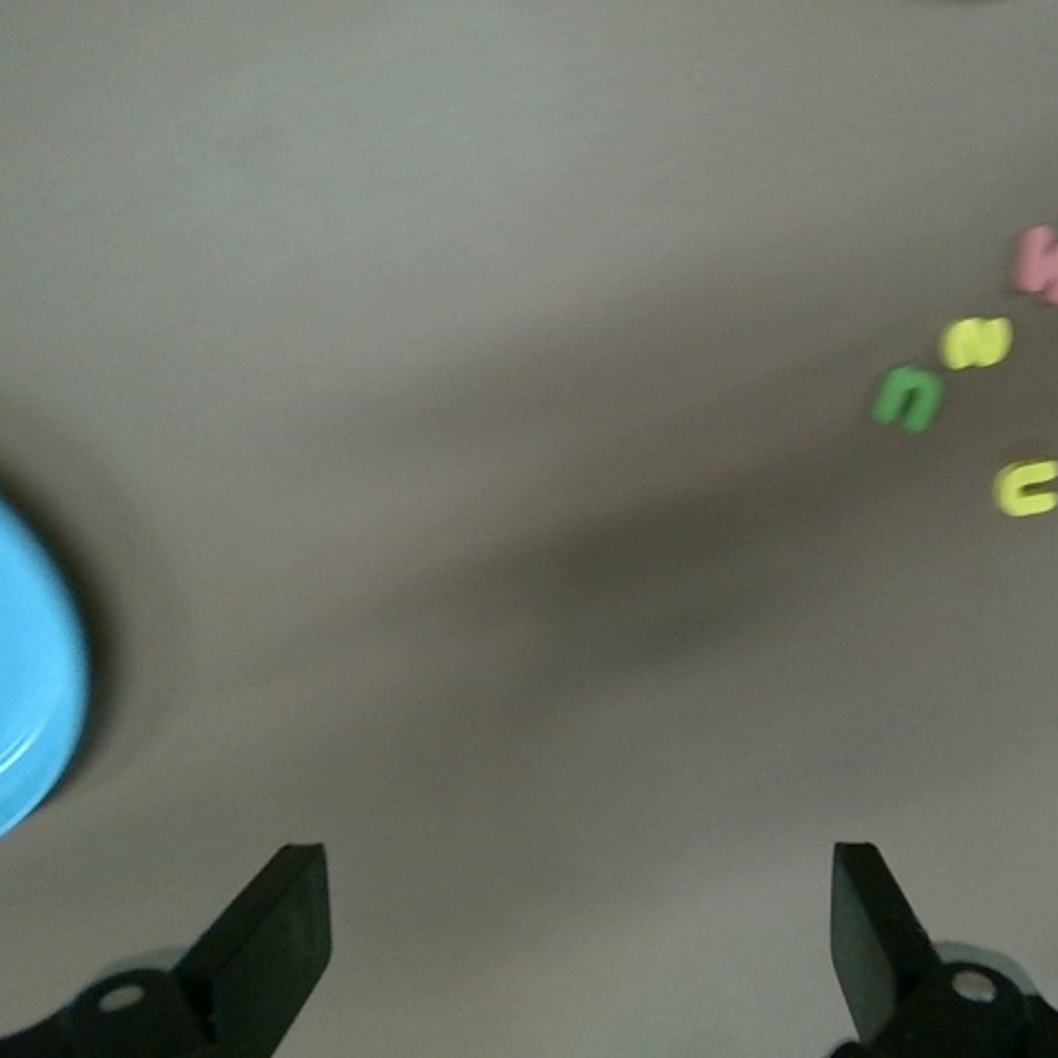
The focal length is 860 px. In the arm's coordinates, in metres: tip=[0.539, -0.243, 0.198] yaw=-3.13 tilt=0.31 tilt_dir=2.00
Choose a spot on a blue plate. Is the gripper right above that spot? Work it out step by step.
Blue plate: at (5, 640)
Going straight down, the gripper lands at: (547, 514)
Error right in the image ≈ -0.212 m
Error up in the image ≈ -0.034 m
Image right, in the arm's axes = (cos(yaw), sin(yaw)) = (cos(-3.13), sin(-3.13)) = (-1.000, -0.012)
Image up, in the arm's axes = (-sin(yaw), cos(yaw)) = (0.012, -1.000)
Move = error right × image right + error up × image up = -0.212 × (-1.000, -0.012) + (-0.034) × (0.012, -1.000) = (0.212, 0.037) m
Goal = tip + move = (0.539, -0.243) + (0.212, 0.037) = (0.751, -0.206) m
Length of the move = √(0.212² + 0.037²) = 0.215 m
Lined up (within 0.02 m)? 0.215 ≥ 0.02, so no
